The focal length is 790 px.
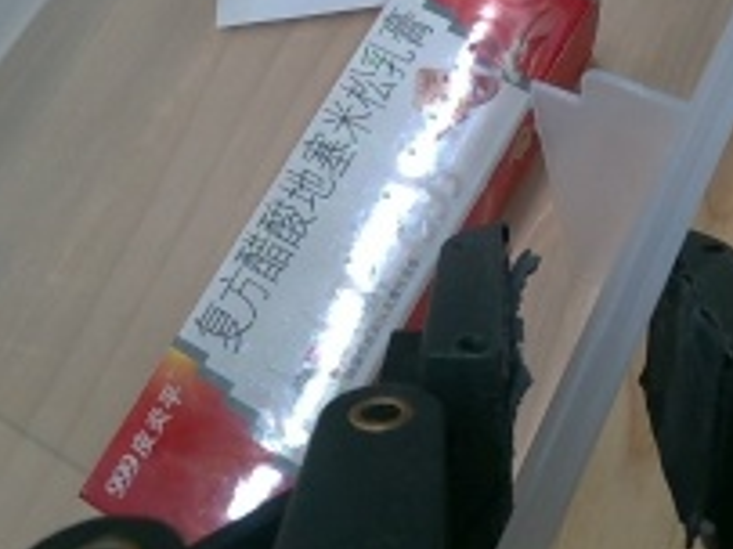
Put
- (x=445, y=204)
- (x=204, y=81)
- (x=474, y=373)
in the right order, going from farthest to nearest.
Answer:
(x=204, y=81) > (x=445, y=204) > (x=474, y=373)

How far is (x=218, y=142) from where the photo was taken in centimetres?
20.5

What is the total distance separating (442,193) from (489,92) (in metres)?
0.02

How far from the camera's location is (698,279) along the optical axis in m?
0.08

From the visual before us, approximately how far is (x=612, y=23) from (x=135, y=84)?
0.408ft

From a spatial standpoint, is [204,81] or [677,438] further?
[204,81]

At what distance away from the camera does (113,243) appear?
20.6 cm

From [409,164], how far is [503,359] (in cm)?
9.2

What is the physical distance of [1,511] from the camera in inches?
7.82

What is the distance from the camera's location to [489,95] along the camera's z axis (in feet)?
0.54

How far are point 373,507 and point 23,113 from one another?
0.632ft

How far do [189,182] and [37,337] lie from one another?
5.2 centimetres

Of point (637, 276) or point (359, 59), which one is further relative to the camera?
point (359, 59)

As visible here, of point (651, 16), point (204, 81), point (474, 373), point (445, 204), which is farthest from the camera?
point (204, 81)

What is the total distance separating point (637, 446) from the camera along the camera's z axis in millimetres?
163

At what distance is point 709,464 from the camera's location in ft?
0.24

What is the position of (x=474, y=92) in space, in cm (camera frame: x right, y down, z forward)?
(2.3, -3.9, 16.5)

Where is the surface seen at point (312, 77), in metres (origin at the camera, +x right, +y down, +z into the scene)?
(-0.013, -0.050, 0.202)

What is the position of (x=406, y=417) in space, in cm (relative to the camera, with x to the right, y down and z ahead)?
(0.4, 1.3, 7.4)

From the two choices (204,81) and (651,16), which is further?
(204,81)

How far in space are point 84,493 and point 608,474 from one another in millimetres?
106

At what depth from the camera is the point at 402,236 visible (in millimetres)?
162

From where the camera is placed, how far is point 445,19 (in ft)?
0.55
